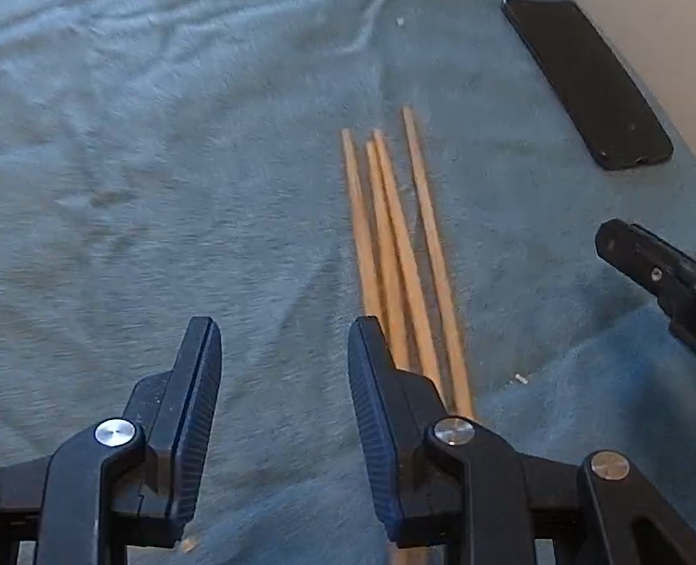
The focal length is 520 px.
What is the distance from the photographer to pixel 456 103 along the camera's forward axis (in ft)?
0.978

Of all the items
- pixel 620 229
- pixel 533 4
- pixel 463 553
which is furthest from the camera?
pixel 533 4

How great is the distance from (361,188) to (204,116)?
93mm

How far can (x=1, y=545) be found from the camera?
62mm

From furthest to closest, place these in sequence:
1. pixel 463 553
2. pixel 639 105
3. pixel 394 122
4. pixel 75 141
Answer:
pixel 639 105 → pixel 394 122 → pixel 75 141 → pixel 463 553

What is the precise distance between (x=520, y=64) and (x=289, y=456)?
29.0 centimetres

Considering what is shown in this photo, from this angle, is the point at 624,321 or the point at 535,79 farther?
the point at 535,79

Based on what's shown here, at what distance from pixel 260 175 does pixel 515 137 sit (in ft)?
0.509

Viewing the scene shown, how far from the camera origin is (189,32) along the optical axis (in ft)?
0.941

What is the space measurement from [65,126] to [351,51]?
178 mm

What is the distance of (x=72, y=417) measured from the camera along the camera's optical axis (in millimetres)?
186

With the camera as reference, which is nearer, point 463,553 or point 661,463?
point 463,553

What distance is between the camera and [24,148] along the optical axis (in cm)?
23.2

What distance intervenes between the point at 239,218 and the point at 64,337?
9.8cm

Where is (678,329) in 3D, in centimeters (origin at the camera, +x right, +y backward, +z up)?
(11.6, -15.7, -2.1)

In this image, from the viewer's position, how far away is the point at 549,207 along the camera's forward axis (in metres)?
0.277

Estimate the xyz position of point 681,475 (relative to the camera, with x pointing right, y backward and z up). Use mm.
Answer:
(174, -218, -107)

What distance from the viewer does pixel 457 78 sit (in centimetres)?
30.8

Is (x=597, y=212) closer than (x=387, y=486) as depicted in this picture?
No

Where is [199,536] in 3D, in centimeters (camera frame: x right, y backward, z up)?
(-5.3, -17.8, -10.0)

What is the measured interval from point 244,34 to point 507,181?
0.183m

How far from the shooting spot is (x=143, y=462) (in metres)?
0.078

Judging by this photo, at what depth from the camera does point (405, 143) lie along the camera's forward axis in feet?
0.906
